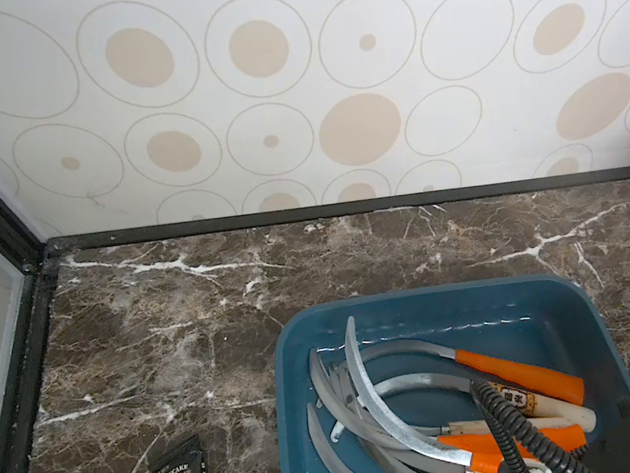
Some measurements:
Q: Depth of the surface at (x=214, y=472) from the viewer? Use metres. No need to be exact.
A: I'd say 0.44 metres.
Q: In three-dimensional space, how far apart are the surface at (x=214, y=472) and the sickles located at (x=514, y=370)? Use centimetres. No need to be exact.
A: approx 33 centimetres
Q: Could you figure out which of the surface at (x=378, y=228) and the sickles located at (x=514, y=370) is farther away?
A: The surface at (x=378, y=228), it's more distant.
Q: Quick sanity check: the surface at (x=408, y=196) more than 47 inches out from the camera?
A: No.
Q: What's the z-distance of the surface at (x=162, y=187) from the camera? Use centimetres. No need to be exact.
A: Depth: 59 centimetres.
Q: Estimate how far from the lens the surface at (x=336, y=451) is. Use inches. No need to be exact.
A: The surface at (x=336, y=451) sits about 17 inches away.
